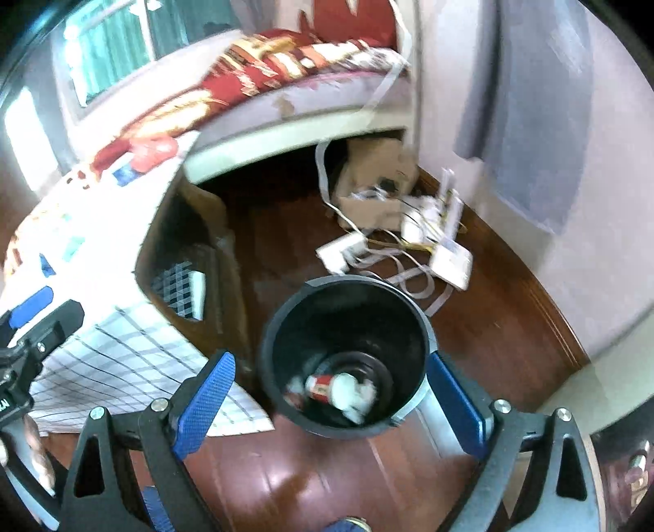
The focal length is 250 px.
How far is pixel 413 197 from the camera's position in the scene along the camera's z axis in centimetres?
86.2

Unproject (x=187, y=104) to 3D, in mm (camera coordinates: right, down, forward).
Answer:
(-396, -495, 484)

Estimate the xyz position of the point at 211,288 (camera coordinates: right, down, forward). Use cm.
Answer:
(-32.0, 1.8, 63.2)

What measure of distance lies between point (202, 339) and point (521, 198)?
575mm

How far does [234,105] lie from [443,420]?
36.82 inches

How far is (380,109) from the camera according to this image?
0.69m

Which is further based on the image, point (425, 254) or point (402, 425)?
point (425, 254)

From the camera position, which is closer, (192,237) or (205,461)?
(205,461)

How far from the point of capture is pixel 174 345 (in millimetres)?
256

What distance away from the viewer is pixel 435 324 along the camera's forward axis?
1.904ft

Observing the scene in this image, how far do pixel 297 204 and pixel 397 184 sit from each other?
0.39 metres

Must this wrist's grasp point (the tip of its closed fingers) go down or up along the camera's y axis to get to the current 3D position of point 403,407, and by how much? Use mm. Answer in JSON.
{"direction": "down", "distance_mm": 113}

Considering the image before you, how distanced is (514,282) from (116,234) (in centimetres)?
89.3

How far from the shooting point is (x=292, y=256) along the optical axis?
78.7 cm

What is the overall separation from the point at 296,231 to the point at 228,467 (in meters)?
0.75

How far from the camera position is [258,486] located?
15.62 inches

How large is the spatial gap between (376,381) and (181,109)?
2.843 ft

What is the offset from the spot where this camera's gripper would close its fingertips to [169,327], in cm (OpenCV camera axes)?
(-17.6, 1.4, 10.4)

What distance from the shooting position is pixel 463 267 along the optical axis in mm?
641

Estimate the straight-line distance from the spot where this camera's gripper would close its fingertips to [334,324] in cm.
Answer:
35.3

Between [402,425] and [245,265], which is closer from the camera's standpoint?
[402,425]

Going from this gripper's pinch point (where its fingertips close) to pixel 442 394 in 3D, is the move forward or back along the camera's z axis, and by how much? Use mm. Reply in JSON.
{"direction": "back", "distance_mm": 40}

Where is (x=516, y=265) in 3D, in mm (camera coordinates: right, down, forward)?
(544, -47, 581)

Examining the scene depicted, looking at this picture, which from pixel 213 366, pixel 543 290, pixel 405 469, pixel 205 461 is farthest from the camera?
pixel 543 290

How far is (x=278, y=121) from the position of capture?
0.62 m

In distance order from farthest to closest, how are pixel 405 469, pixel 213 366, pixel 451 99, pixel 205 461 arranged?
1. pixel 451 99
2. pixel 205 461
3. pixel 405 469
4. pixel 213 366

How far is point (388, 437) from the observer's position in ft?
1.46
